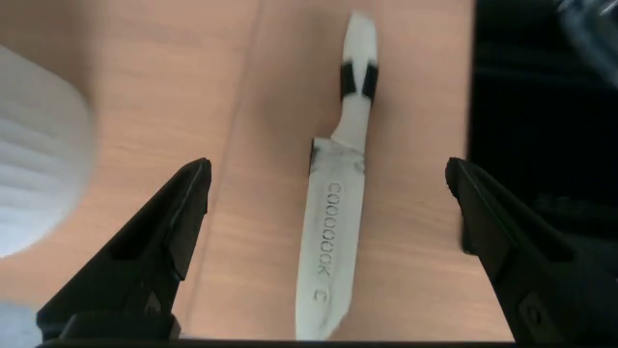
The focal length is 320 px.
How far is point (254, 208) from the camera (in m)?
0.23
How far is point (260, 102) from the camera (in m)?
0.24
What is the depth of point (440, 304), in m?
0.21
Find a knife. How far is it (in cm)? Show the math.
Position in the image: (332, 241)
Edges: (309, 174), (364, 180)
Apparent size = √((364 - 309)² + (180 - 174)²) = 55 px
Real size ≈ 3.9 cm
Depth = focal length · real size / apparent size = 320 · 3.9 / 55 = 22.7 cm
